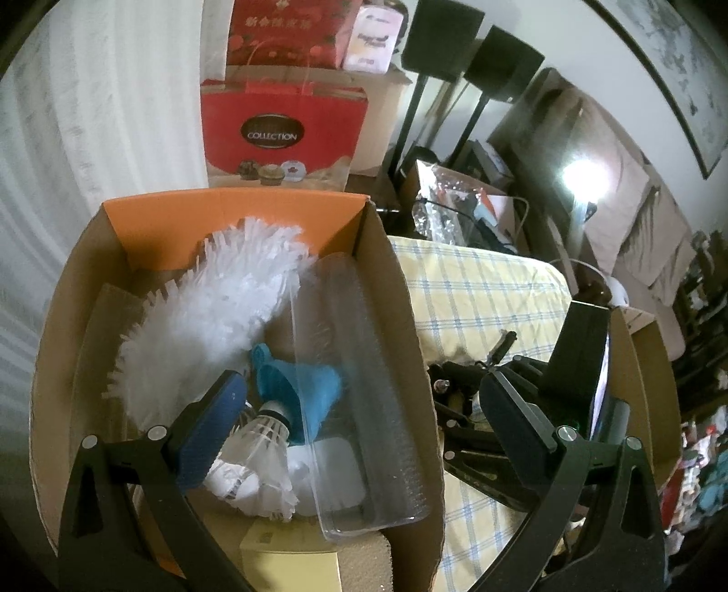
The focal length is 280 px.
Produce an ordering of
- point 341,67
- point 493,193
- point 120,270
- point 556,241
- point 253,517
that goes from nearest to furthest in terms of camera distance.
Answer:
point 253,517 → point 120,270 → point 341,67 → point 556,241 → point 493,193

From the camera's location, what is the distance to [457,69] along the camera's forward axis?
48.0cm

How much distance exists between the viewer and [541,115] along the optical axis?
2.302 feet

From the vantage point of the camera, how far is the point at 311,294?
0.708 ft

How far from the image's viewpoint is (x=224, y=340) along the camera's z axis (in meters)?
0.163

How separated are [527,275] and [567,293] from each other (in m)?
0.098

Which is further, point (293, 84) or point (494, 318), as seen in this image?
point (293, 84)

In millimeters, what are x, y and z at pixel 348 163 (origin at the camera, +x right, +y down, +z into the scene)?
(-26, -258, 519)

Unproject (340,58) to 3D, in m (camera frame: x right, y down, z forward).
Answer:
(-0.041, -0.448, 0.397)

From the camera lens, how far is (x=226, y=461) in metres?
0.125

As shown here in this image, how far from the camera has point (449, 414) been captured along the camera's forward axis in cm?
19.2

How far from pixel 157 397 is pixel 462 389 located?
24.5 centimetres

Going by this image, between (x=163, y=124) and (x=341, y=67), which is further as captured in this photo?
(x=341, y=67)

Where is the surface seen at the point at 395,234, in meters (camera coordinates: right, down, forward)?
(0.074, -0.126, 0.598)

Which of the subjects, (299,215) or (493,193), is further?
(493,193)

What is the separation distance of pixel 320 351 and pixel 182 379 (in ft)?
0.309

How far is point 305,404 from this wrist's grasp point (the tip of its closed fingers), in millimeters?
50

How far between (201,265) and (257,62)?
17.64 inches

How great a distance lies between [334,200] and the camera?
200 millimetres

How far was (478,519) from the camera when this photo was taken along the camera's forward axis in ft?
0.583

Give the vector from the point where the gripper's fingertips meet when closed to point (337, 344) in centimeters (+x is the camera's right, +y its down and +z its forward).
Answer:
(-1.6, 0.2, 6.3)

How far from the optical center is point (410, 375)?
155 mm

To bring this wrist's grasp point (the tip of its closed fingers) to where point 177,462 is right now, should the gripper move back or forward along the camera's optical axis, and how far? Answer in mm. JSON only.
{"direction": "back", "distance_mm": 76}

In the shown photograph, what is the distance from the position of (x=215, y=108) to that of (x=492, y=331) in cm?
54.7

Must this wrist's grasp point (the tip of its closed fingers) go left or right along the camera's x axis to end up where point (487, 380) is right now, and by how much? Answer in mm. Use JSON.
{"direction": "right", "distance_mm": 49}

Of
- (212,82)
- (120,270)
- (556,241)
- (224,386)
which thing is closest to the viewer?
(224,386)

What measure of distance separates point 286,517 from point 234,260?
0.571 ft
